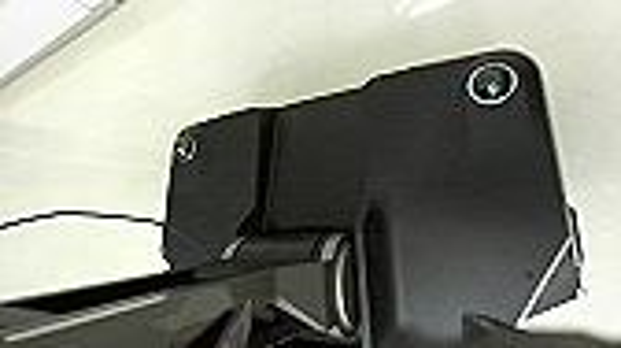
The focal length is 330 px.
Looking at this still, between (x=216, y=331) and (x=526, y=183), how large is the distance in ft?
1.21

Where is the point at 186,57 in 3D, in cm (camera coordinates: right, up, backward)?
(-40.2, 38.2, -109.3)

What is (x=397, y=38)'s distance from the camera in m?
0.78

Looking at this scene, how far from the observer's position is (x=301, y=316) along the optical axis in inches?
13.54

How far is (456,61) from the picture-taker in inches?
17.53

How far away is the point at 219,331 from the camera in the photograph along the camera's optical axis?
0.24 metres

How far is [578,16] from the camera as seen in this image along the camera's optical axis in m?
0.62

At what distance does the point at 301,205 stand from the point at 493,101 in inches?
12.35

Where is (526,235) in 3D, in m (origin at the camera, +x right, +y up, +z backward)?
(0.248, -0.070, -0.381)

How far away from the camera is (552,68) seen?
626mm

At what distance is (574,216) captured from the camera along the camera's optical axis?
402mm

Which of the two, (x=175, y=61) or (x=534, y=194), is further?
(x=175, y=61)

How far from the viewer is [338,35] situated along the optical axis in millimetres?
850

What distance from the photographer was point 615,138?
56.6 cm

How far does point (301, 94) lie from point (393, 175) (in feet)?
1.63

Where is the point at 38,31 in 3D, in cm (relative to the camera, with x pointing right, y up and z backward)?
(-89.6, 47.2, -110.3)

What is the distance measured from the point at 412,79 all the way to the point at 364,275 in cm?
27.5

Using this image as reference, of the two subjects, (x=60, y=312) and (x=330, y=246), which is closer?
(x=60, y=312)

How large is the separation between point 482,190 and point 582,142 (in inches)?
12.97

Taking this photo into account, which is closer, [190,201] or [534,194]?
[534,194]

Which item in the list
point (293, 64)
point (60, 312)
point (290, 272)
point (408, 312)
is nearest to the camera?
point (60, 312)

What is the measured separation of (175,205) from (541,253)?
0.60 metres

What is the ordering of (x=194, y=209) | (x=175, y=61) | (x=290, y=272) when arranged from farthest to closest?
1. (x=175, y=61)
2. (x=194, y=209)
3. (x=290, y=272)
